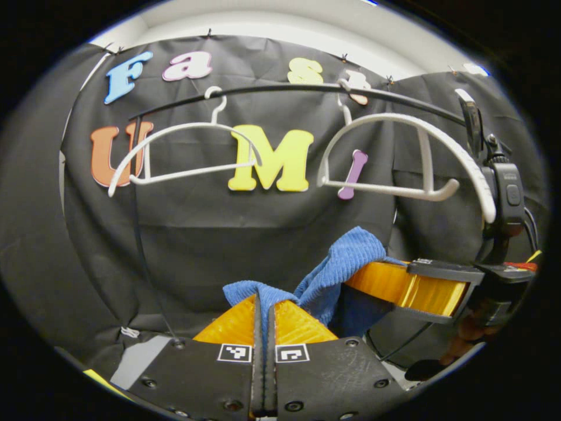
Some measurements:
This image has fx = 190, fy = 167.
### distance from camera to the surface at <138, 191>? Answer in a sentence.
The surface at <138, 191> is at a depth of 0.553 meters.

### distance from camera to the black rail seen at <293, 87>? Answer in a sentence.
The black rail seen at <293, 87> is at a depth of 0.216 meters.

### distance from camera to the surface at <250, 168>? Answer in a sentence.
The surface at <250, 168> is at a depth of 0.660 meters.

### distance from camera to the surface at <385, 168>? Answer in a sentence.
The surface at <385, 168> is at a depth of 0.889 meters.

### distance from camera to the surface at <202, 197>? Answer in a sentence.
The surface at <202, 197> is at a depth of 0.646 meters.

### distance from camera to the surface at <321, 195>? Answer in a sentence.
The surface at <321, 195> is at a depth of 0.807 meters.

